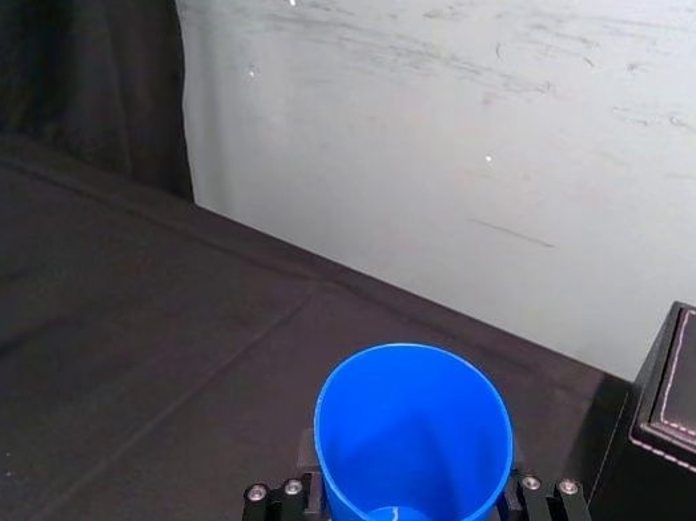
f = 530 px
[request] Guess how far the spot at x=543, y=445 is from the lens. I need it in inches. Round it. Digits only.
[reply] 13
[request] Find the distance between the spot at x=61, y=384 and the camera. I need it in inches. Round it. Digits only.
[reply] 15
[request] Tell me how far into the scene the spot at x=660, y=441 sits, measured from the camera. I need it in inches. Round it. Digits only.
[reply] 9
